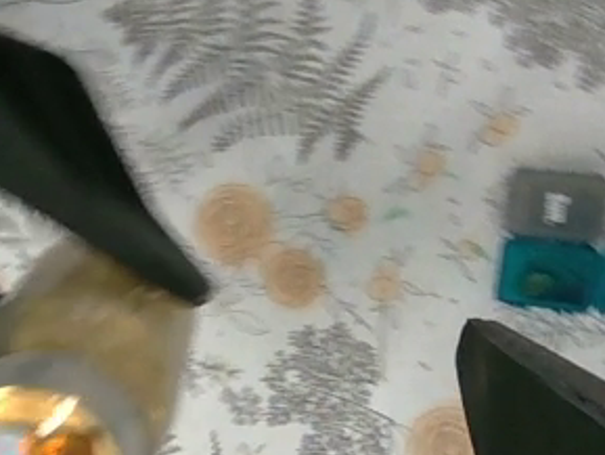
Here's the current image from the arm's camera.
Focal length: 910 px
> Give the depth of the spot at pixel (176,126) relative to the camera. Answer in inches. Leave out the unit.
18.0
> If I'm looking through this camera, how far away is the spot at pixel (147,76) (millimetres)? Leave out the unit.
465
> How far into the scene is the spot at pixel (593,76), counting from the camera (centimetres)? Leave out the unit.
40.5
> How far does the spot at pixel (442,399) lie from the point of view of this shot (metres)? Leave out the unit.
0.408
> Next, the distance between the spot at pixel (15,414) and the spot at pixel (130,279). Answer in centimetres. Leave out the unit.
6.1
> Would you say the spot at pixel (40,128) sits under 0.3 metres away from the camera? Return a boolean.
True
